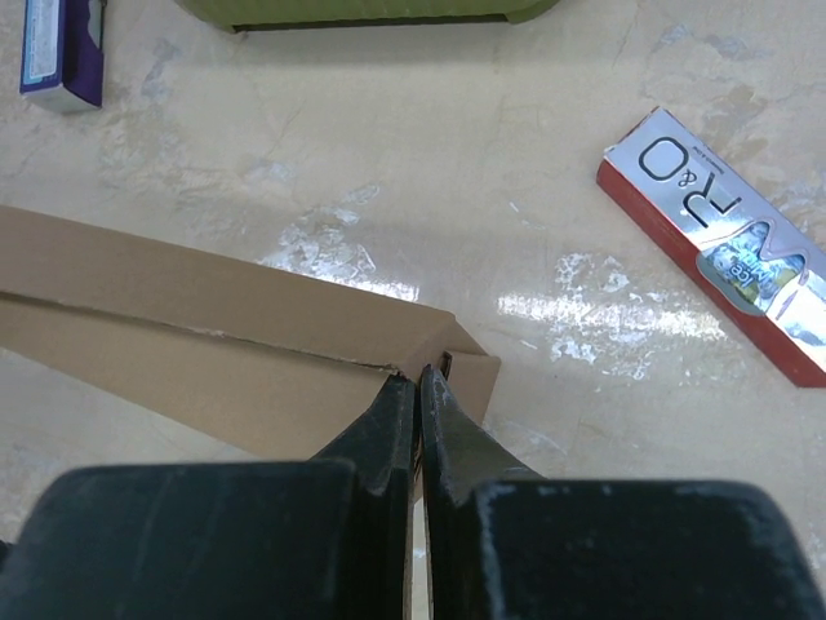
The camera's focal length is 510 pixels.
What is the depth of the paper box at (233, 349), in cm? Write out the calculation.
True size ≈ 7.2 cm
Endpoints: (213, 435), (255, 264)
Apparent size = √((255 - 213)² + (435 - 264)²) = 176 px
Distance from the camera = focal length · true size / apparent size = 510 · 7.2 / 176 = 20.9 cm
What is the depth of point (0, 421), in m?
0.460
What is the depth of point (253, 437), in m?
0.200
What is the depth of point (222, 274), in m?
0.206
